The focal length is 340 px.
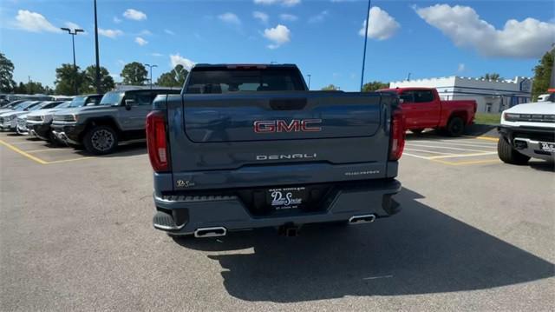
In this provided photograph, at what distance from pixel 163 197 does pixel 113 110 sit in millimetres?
8541

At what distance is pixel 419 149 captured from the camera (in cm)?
1058

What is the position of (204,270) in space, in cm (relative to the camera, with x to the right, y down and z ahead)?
(-69, 107, 319)

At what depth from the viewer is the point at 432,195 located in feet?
18.0

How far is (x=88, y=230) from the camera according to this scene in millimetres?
4129

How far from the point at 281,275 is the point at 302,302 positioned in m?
0.47

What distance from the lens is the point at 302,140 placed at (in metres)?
2.84

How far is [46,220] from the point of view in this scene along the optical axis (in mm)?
4496

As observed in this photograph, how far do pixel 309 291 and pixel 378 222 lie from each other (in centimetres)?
187

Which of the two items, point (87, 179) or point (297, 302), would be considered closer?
point (297, 302)

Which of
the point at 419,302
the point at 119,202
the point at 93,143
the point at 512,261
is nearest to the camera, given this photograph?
the point at 419,302

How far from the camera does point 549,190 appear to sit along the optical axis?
577cm

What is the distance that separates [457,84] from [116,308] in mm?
54726

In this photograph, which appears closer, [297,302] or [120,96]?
[297,302]

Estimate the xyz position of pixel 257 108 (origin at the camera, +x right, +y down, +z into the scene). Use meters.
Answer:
(-0.16, -0.38, 2.72)

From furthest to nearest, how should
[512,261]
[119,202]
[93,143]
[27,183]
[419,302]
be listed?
[93,143], [27,183], [119,202], [512,261], [419,302]

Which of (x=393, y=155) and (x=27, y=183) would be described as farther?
(x=27, y=183)

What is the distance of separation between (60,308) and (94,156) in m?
8.24

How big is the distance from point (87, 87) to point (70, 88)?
419 cm

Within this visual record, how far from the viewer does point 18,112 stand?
16.8 metres

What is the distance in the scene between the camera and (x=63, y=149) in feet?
37.5

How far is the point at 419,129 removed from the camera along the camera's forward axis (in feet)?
47.4

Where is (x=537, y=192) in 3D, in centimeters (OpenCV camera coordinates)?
(431, 60, 565)
